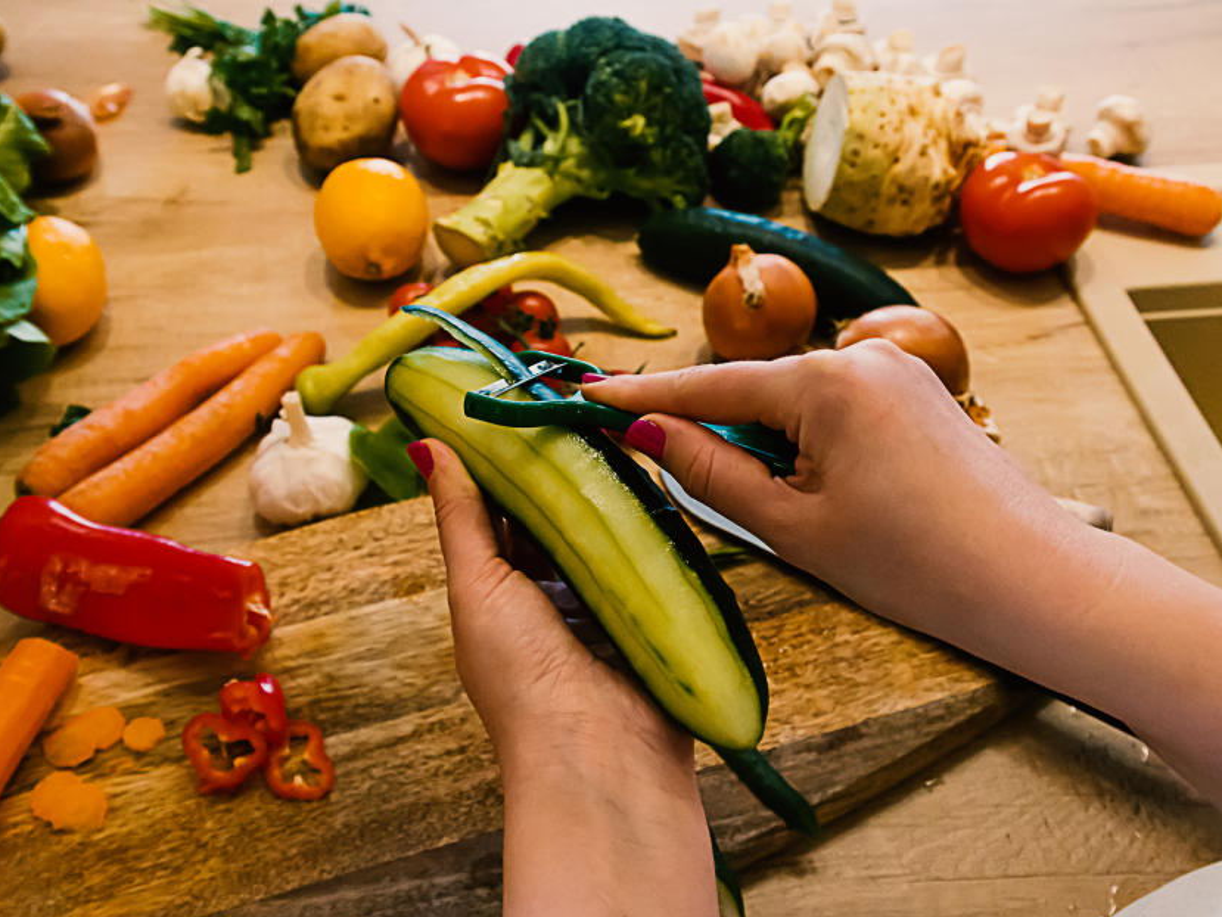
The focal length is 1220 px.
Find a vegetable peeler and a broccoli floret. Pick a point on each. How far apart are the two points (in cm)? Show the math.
Vegetable peeler: at (603, 413), depth: about 44.2 cm
Broccoli floret: at (588, 134), depth: about 74.1 cm
Difference in the image plane: about 18.3 cm
Depth difference = 74.1 - 44.2 = 29.9 cm
Straight-line distance = sqrt(difference in the image plane^2 + depth difference^2) = sqrt(18.3^2 + 29.9^2) = 35.1 cm
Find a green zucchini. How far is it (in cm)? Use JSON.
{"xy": [603, 543], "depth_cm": 42.4}
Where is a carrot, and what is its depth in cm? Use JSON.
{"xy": [192, 438], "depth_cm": 62.0}
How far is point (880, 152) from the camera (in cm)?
71.8
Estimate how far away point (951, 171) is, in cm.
73.5
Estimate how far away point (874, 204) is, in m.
0.737
